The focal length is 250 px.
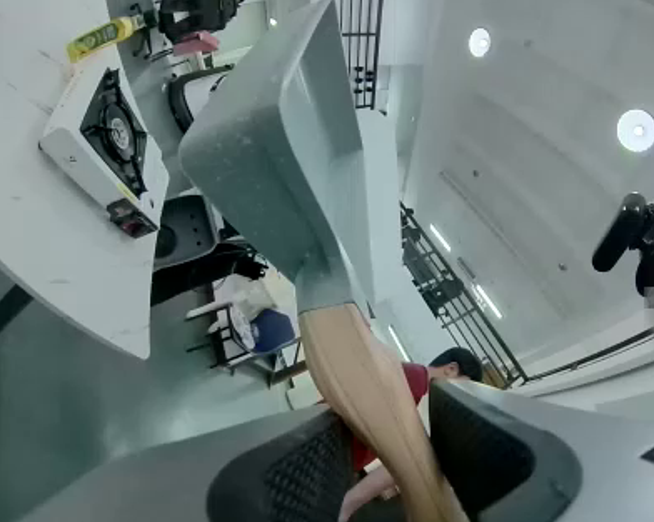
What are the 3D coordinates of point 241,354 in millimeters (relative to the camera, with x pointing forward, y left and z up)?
(2269, 805, -838)

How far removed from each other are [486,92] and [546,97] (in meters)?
1.312

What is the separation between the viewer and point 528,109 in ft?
9.866

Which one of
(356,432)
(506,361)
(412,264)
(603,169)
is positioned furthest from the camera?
(412,264)

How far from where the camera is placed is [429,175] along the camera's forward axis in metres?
6.172

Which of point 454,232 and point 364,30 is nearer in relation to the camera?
point 364,30

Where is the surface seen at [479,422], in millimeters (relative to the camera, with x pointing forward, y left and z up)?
(64, -48, -55)

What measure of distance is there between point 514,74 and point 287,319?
5.223m

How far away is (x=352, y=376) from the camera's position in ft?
0.297

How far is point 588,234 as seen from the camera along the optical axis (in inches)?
104.46

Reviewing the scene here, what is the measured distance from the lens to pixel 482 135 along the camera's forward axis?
4.215 m

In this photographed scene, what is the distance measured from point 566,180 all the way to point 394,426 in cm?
486.2

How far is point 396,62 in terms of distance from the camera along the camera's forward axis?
4125mm

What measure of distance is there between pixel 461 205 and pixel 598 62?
4.210m

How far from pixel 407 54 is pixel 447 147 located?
2.416 metres

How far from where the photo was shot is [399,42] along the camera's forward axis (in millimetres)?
3783

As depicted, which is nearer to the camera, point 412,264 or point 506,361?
point 506,361

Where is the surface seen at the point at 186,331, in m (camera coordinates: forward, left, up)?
(2.175, 1.267, -0.604)

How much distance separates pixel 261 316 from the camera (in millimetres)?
2556

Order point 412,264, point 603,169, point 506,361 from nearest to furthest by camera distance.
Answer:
point 603,169, point 506,361, point 412,264

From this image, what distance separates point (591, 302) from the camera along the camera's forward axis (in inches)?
109.24

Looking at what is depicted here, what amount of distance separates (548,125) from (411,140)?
3498 millimetres
